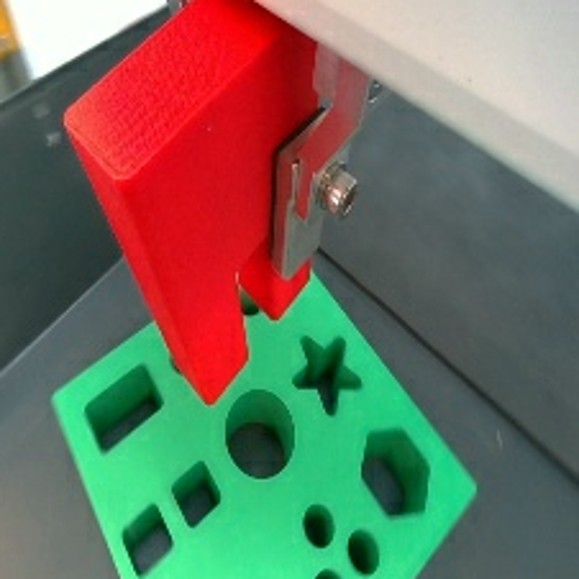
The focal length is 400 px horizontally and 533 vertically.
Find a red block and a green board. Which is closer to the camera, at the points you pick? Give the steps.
Red block: at (178, 144), depth ≈ 9.4 cm
Green board: at (316, 490), depth ≈ 28.3 cm
Depths: 9.4 < 28.3
Answer: red block
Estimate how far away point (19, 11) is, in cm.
34.5
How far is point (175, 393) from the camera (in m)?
0.309
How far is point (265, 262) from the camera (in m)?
0.161
